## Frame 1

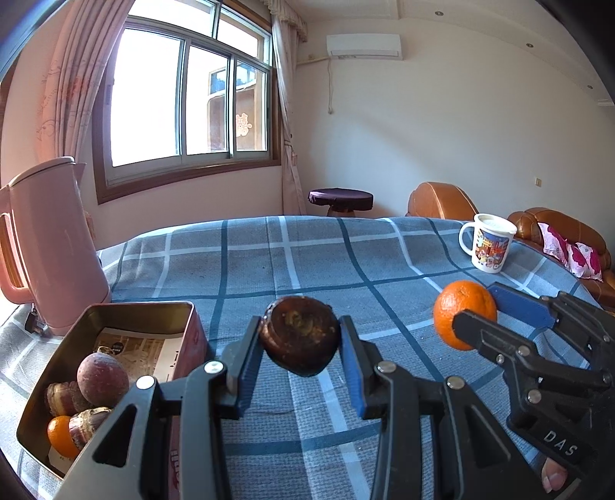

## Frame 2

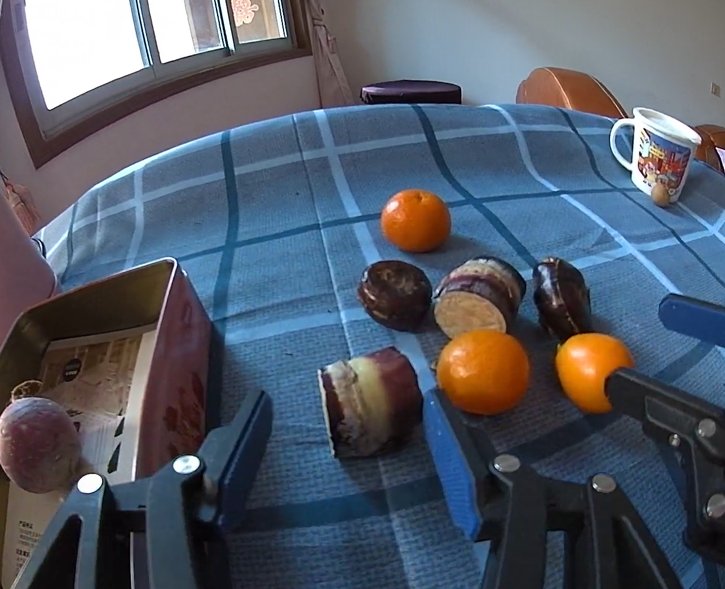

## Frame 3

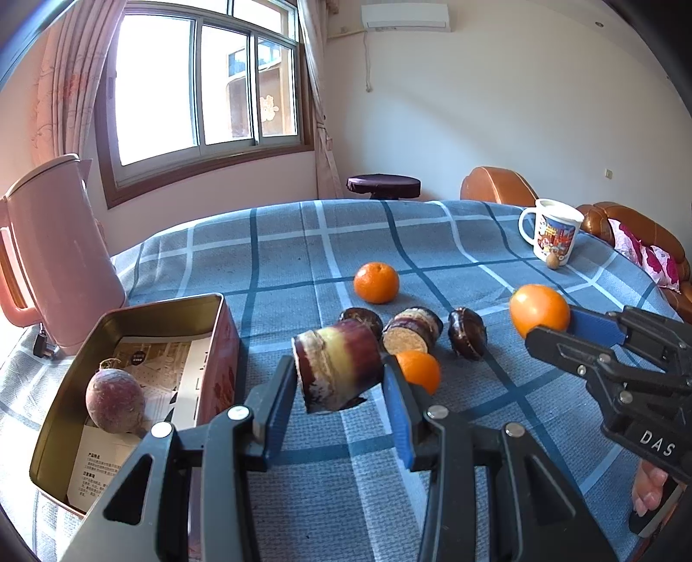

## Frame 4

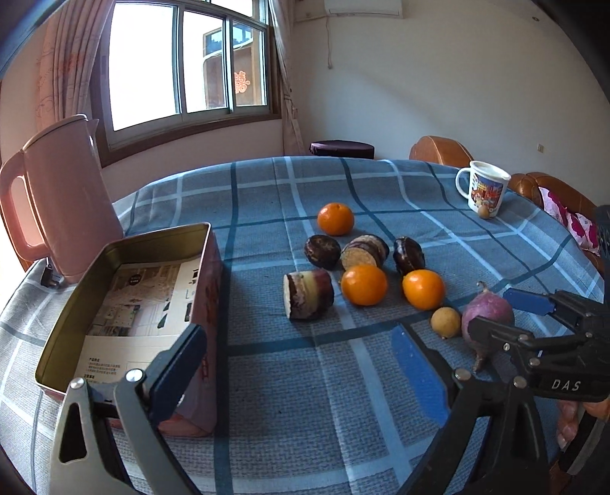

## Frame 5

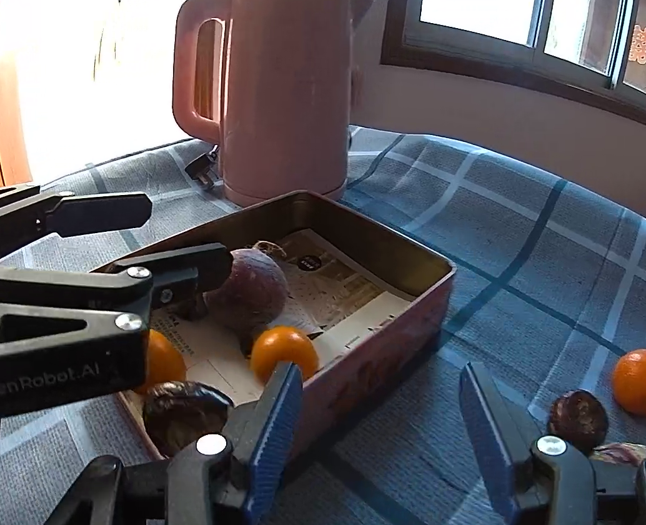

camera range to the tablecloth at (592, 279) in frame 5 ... 0.9 ft
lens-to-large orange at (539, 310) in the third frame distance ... 0.4 ft
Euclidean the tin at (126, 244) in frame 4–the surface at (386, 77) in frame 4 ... 8.6 ft
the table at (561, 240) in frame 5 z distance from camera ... 1.0 ft
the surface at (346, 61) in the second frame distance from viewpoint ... 6.9 ft
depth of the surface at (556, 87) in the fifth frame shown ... 3.7 ft
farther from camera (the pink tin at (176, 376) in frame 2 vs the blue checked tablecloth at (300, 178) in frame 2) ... the blue checked tablecloth
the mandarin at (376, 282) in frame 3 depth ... 0.9 ft
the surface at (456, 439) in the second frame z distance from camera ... 0.3 ft
